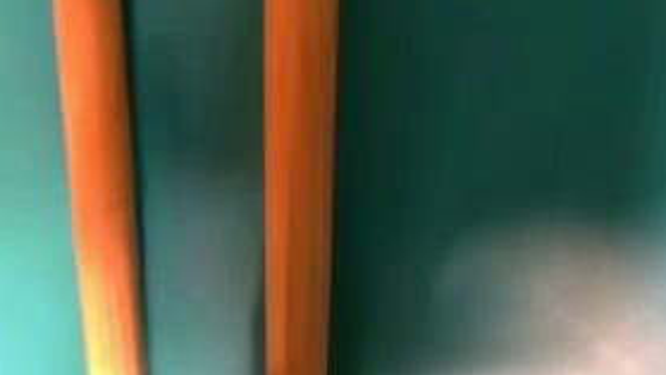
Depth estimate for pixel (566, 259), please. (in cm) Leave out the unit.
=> 9.0
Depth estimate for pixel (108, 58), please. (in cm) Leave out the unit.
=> 8.8
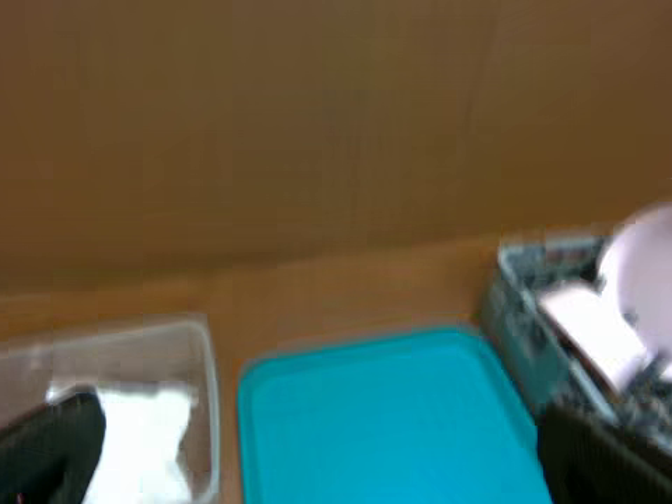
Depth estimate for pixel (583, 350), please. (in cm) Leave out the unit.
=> 43.0
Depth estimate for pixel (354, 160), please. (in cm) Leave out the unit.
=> 58.7
